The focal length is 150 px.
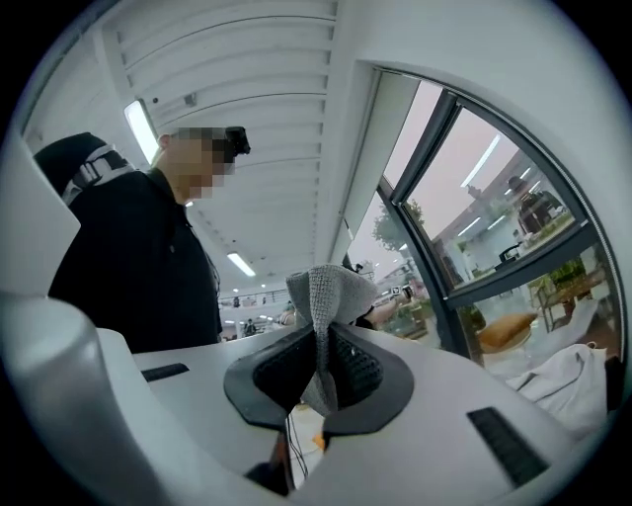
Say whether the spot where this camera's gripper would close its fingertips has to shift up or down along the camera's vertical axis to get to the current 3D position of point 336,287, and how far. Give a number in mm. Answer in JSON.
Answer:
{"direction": "up", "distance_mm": 28}

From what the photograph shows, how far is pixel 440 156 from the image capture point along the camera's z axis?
0.640 meters

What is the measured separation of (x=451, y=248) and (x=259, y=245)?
3076mm

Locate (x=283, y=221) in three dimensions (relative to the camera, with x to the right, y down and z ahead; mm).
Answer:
(-684, -528, 2576)

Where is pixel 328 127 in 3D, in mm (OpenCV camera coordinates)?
(61, -1301, 1309)

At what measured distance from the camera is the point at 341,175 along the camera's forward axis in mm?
1617

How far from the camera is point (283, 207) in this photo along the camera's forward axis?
90.65 inches

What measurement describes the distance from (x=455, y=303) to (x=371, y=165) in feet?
4.154

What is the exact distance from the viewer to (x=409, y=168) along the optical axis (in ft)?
2.853

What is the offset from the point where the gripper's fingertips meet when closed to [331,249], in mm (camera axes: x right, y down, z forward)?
(197, -96, 3086)

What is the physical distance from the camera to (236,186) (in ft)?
5.786

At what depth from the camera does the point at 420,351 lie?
62 mm

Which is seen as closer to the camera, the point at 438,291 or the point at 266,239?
the point at 438,291

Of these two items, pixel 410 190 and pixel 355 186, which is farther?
pixel 355 186

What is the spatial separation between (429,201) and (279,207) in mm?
2029

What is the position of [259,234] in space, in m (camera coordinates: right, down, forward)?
(-1.204, -0.321, 2.707)

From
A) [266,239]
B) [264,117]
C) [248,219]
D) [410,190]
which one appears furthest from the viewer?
[266,239]

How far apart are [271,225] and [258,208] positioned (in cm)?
46.2

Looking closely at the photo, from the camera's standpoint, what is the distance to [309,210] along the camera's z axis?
98.14 inches

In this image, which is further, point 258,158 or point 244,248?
point 244,248

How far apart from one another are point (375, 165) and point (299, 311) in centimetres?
140.0

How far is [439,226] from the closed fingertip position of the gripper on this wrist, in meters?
1.045

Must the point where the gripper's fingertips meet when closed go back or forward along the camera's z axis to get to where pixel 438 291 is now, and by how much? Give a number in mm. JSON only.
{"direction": "forward", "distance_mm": 680}

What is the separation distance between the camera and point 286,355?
6.9 centimetres

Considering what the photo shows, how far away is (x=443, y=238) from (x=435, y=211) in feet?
0.581

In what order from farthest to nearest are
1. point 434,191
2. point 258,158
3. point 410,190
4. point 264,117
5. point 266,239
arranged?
1. point 266,239
2. point 258,158
3. point 264,117
4. point 410,190
5. point 434,191

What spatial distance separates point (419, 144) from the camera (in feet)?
2.362
